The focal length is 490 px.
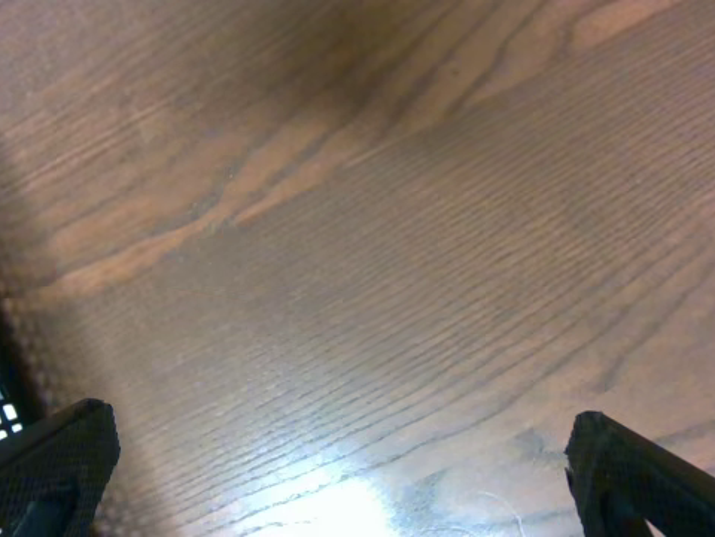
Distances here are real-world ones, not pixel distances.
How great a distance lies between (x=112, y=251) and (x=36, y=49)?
0.137m

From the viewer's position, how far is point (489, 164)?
284 millimetres

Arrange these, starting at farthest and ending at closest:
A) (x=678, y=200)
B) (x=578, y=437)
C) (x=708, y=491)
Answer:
(x=678, y=200)
(x=578, y=437)
(x=708, y=491)

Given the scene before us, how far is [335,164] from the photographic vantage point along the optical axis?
28.6 centimetres

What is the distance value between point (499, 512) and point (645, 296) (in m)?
0.149

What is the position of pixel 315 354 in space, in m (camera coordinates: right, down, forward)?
(-0.025, 0.050, 0.285)

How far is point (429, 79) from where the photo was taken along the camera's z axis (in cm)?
28.6

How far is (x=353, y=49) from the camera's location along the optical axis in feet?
0.942

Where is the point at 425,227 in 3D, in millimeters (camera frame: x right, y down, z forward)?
(39, -24, 284)

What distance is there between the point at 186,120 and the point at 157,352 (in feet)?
0.466

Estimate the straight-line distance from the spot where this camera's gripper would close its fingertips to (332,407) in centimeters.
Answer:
19.5

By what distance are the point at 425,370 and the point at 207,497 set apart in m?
0.150

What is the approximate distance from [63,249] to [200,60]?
144 mm

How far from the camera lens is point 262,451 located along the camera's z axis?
28.4 centimetres

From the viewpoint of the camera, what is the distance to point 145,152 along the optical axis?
0.290 meters

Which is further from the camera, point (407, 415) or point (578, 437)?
point (407, 415)

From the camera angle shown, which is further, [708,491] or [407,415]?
[407,415]

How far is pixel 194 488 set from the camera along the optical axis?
28.5cm

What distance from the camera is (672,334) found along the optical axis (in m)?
0.279

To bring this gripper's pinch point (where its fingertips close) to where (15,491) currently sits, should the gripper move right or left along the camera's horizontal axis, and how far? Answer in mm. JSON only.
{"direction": "left", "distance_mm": 45}

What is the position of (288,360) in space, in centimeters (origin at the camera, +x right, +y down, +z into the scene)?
(-4.1, 5.4, 28.5)

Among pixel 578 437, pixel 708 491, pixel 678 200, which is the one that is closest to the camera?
pixel 708 491

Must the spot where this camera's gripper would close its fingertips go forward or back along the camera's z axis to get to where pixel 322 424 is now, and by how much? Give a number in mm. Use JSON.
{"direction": "forward", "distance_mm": 189}

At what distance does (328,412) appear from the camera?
28.4cm

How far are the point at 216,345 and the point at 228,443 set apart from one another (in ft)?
0.193

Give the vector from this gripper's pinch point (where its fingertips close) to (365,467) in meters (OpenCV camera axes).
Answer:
(0.009, 0.082, 0.188)

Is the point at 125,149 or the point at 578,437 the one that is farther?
the point at 125,149
